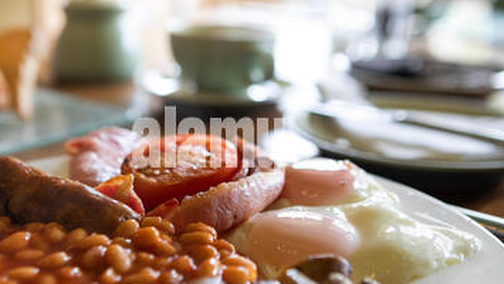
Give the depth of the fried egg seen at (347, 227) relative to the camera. 33.4 centimeters.
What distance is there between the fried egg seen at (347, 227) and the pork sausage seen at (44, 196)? 12.0 centimeters.
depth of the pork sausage 33.8 centimeters.
